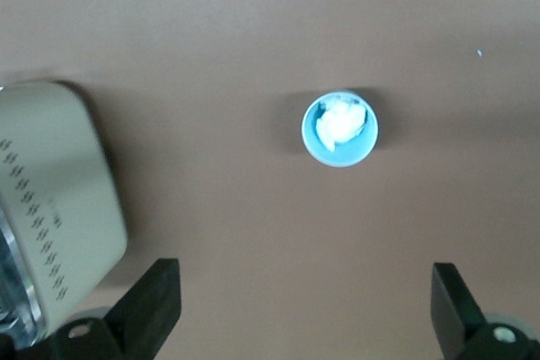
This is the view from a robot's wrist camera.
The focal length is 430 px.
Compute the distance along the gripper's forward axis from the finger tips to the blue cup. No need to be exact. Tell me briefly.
0.31 m from the fingertips.

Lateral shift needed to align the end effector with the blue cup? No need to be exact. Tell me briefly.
0.03 m right, roughly.

